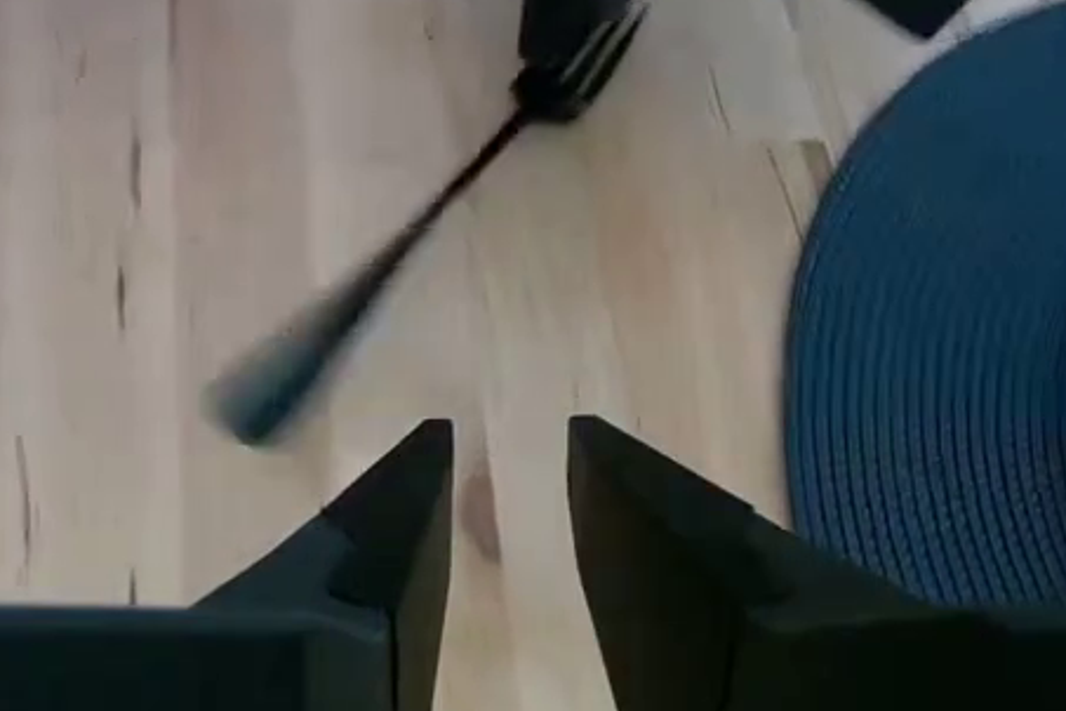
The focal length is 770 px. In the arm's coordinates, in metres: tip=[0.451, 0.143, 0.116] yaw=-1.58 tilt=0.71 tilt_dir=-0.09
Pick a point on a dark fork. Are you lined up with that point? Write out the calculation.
Dark fork: at (396, 255)
Where the gripper would land if lowered straight down: (460, 529)
Error right in the image ~ -0.020 m
Error up in the image ~ 0.081 m
Image right, in the arm's axes = (cos(yaw), sin(yaw)) = (cos(-1.58), sin(-1.58)) = (-0.009, -1.000)
Image up, in the arm's axes = (-sin(yaw), cos(yaw)) = (1.000, -0.009)
Move = error right * image right + error up * image up = -0.020 * (-0.009, -1.000) + 0.081 * (1.000, -0.009) = (0.081, 0.019) m
Goal = tip + move = (0.451, 0.143) + (0.081, 0.019) = (0.532, 0.162) m
Distance to move = sqrt(0.081**2 + 0.019**2) = 0.083 m
Lined up (within 0.02 m)? 0.083 >= 0.02, so no
